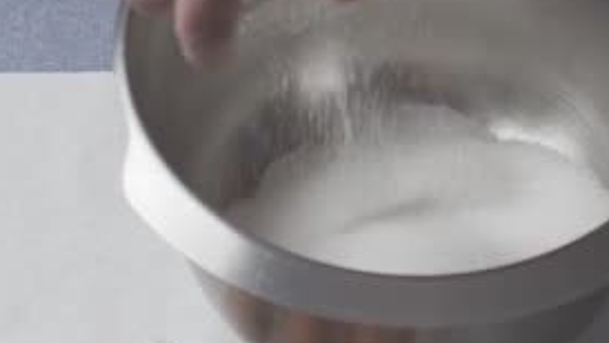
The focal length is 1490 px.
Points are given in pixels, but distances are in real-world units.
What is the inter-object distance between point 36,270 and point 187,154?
0.09 m

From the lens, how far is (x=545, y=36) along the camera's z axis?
27.7 inches

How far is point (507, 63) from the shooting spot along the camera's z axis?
28.3 inches

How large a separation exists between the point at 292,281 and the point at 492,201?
17cm

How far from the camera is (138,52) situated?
60 cm

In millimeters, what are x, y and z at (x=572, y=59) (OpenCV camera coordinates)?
(125, -52, 701)

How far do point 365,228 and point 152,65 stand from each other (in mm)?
113

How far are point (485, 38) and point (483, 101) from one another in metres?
0.03

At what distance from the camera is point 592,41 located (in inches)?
27.0

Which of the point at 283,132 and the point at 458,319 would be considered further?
the point at 283,132

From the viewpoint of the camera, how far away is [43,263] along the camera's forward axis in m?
0.68

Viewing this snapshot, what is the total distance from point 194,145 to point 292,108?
0.06m

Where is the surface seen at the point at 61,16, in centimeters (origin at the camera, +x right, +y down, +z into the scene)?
(-13, -8, 78)

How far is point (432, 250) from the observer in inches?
24.2

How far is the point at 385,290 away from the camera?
0.51 metres

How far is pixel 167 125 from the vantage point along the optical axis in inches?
24.7

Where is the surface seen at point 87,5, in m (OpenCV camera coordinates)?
(-0.11, -0.09, 0.78)

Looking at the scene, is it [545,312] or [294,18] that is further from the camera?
[294,18]

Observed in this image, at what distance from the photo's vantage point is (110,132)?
2.39 feet

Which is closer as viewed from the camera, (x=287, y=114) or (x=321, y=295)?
(x=321, y=295)

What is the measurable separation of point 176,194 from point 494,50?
0.24m
